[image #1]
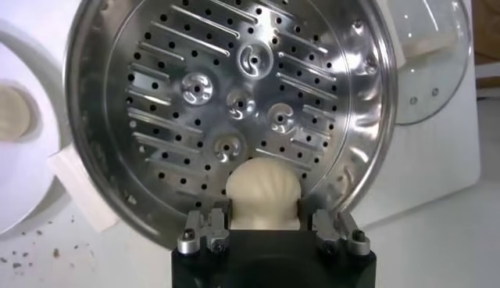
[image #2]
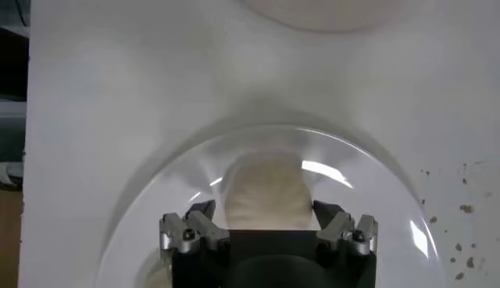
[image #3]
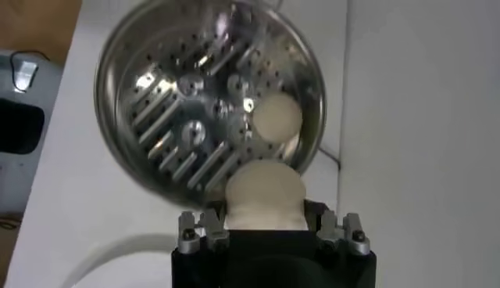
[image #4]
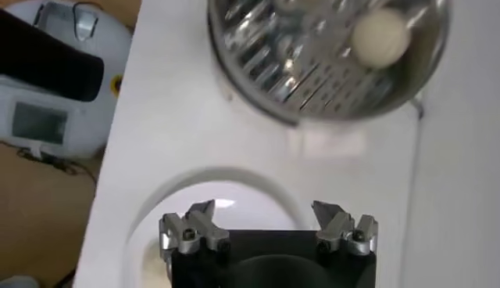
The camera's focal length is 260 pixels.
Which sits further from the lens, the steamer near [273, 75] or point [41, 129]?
point [41, 129]
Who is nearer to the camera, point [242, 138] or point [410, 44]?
point [410, 44]
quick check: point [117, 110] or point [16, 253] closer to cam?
point [117, 110]
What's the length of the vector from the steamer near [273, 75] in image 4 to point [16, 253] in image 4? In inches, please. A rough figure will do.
53 inches
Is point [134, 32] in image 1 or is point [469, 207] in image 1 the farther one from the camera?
point [469, 207] in image 1
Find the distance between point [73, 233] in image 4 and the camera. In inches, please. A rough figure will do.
43 inches
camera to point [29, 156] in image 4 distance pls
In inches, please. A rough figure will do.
39 inches
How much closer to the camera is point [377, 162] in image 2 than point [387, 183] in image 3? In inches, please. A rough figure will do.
8 inches
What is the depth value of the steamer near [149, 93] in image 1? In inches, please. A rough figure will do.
11 inches
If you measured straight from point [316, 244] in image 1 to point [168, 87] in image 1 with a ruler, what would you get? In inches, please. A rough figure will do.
9 inches
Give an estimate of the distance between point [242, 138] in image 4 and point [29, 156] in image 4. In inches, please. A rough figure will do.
39 inches
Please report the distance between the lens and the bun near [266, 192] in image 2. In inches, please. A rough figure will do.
10 inches
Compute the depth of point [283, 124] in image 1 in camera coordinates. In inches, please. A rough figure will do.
12 inches
